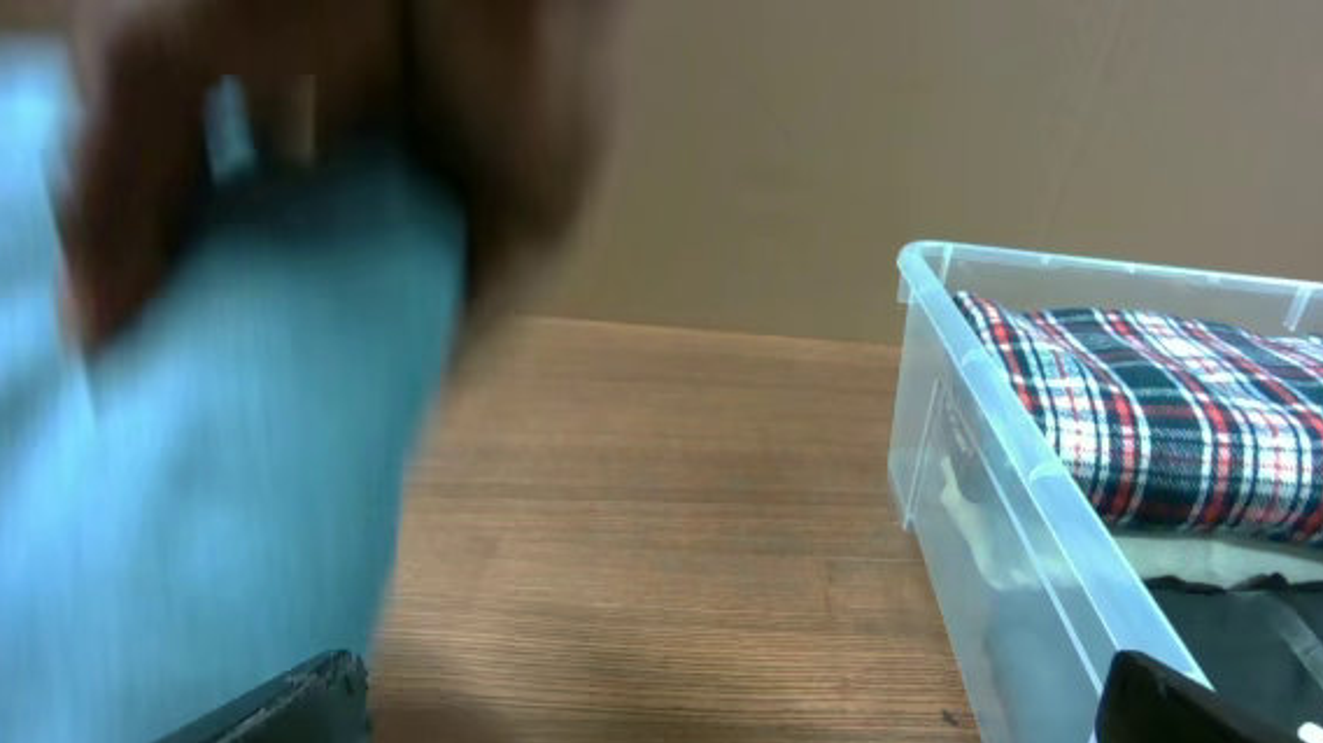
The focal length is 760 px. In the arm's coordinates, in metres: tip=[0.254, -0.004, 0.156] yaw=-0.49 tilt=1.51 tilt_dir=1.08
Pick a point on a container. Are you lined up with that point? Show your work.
Container: at (1005, 585)
Where the gripper would land if lowered vertically: below the image
Error right in the image ≈ 0.109 m
Error up in the image ≈ 0.146 m
Image right, in the arm's axes = (cos(yaw), sin(yaw)) = (cos(-0.49), sin(-0.49)) = (0.882, -0.471)
Image up, in the arm's axes = (-sin(yaw), cos(yaw)) = (0.471, 0.882)
Move = error right * image right + error up * image up = 0.109 * (0.882, -0.471) + 0.146 * (0.471, 0.882) = (0.165, 0.077) m
New position = tip + move = (0.254, -0.004) + (0.165, 0.077) = (0.419, 0.073) m
Length of the move = sqrt(0.165^2 + 0.077^2) = 0.182 m
Lined up (within 0.02 m)? 0.182 >= 0.02, so no
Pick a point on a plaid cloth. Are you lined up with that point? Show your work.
Plaid cloth: at (1221, 429)
Where the gripper would land if lowered vertically: below the image
Error right in the image ≈ 0.190 m
Error up in the image ≈ 0.182 m
Image right, in the arm's axes = (cos(yaw), sin(yaw)) = (cos(-0.49), sin(-0.49)) = (0.882, -0.471)
Image up, in the arm's axes = (-sin(yaw), cos(yaw)) = (0.471, 0.882)
Move = error right * image right + error up * image up = 0.190 * (0.882, -0.471) + 0.182 * (0.471, 0.882) = (0.253, 0.071) m
New position = tip + move = (0.254, -0.004) + (0.253, 0.071) = (0.507, 0.067) m
Length of the move = sqrt(0.253^2 + 0.071^2) = 0.263 m
Lined up (within 0.02 m)? 0.263 >= 0.02, so no
